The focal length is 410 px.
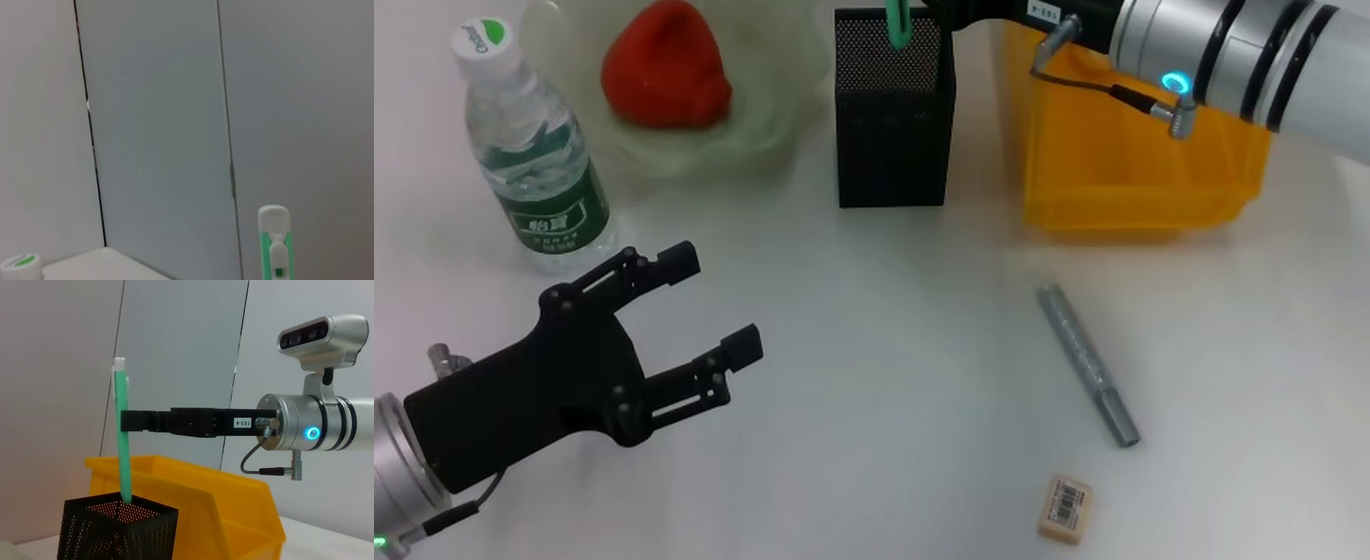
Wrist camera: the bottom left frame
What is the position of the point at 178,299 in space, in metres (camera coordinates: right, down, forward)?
(-0.015, -0.212, 0.717)

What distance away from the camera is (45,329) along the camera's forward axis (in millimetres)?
507

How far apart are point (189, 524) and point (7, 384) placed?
263 millimetres

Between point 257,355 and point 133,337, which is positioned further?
point 257,355

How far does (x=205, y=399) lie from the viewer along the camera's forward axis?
2.775 ft

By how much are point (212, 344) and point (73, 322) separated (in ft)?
1.191

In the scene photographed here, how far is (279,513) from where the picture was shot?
0.889 m

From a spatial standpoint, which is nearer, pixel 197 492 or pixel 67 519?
pixel 67 519

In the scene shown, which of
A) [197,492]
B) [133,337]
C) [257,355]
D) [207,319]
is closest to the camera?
[197,492]

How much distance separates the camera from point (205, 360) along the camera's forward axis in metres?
0.825

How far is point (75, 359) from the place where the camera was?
550 millimetres

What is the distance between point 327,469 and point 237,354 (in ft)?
1.053

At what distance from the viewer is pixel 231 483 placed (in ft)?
1.752

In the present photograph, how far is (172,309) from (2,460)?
1.241 ft

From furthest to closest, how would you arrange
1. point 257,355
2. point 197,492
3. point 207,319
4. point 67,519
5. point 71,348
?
point 257,355, point 207,319, point 71,348, point 197,492, point 67,519

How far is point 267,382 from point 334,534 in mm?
341

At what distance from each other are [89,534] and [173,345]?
459 millimetres

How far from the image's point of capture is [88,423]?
585 millimetres

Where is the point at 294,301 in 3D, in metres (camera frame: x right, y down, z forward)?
(0.232, -0.256, 0.880)

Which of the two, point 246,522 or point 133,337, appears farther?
point 133,337

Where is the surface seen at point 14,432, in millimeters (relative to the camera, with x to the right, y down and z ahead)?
(-206, 15, 493)

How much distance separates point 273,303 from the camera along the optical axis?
0.902m

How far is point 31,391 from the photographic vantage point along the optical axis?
1.652 feet
